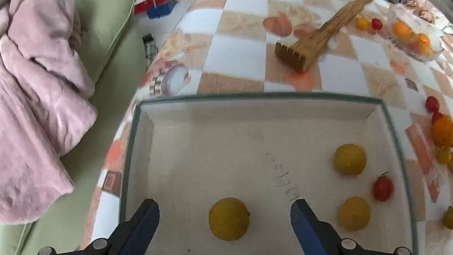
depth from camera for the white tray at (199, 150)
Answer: 16.5 cm.
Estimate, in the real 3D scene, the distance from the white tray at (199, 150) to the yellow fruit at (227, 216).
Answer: Estimated: 6.3 cm.
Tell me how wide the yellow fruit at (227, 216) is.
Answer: I'd say 2.6 cm.
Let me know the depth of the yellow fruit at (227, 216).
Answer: It's 12.1 cm away.
